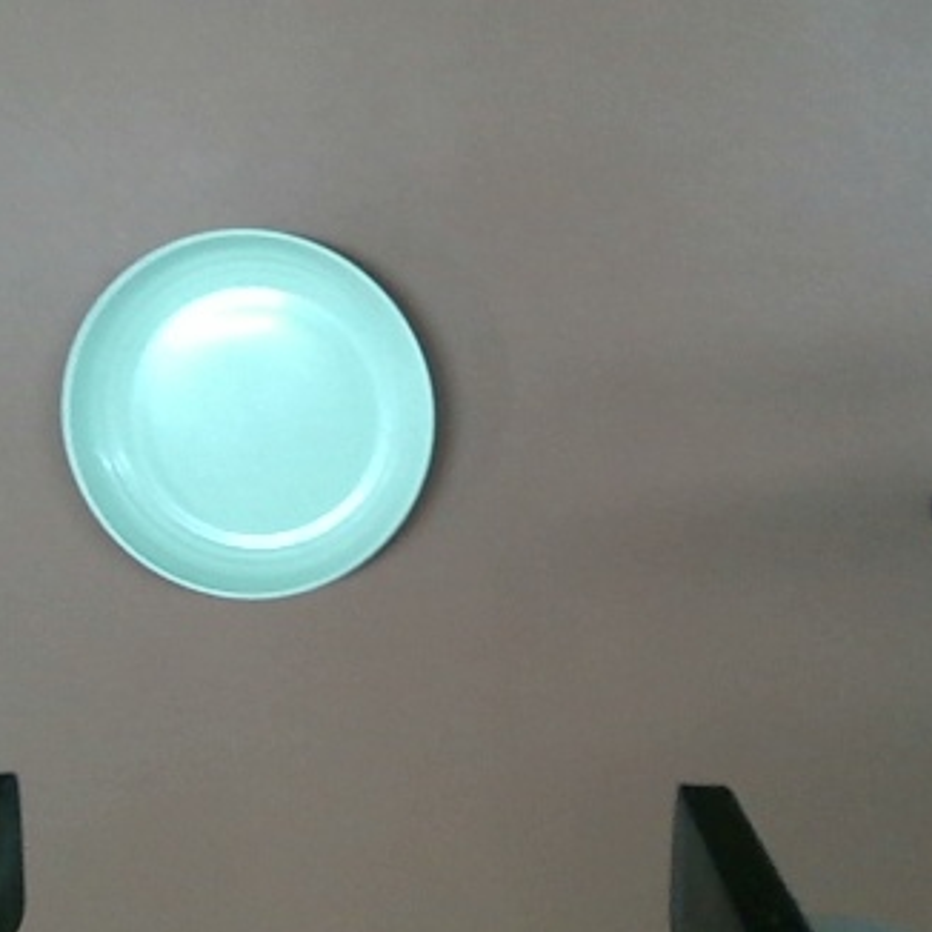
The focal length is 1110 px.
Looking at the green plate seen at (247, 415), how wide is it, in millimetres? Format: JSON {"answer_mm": 202}
